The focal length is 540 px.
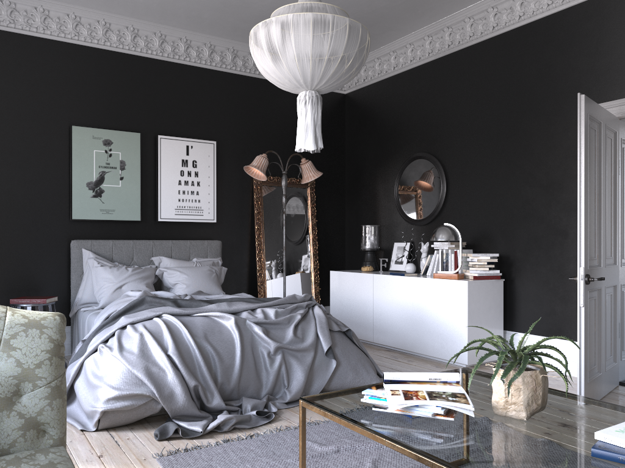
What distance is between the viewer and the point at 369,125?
7713 mm

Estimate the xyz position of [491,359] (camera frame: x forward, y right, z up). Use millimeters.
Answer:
(5582, 1842, -1182)

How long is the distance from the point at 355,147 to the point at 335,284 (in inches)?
83.5

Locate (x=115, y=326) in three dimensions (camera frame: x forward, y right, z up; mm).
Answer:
(4176, -1519, -630)

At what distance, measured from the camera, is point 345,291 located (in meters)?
7.11

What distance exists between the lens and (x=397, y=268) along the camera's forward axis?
7.07 m

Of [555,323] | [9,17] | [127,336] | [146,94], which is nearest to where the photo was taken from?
[127,336]

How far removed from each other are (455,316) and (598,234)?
5.44 ft

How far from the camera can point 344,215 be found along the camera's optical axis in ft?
26.9

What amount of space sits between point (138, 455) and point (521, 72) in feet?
16.5

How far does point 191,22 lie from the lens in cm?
649

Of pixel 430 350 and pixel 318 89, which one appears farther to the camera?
pixel 430 350

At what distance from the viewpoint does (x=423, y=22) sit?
647 cm

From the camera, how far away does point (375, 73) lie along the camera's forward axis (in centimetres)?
751

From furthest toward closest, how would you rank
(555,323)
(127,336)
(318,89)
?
(555,323) > (127,336) > (318,89)

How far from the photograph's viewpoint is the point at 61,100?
6.05 m

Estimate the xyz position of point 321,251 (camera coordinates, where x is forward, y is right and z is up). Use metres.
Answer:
(7.97, 0.14, -0.11)

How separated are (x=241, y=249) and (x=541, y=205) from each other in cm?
375

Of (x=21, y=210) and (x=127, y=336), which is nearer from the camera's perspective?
(x=127, y=336)

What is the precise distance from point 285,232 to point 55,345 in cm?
463

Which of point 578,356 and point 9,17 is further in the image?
point 9,17

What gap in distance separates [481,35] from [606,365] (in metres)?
3.70

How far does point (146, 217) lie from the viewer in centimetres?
656
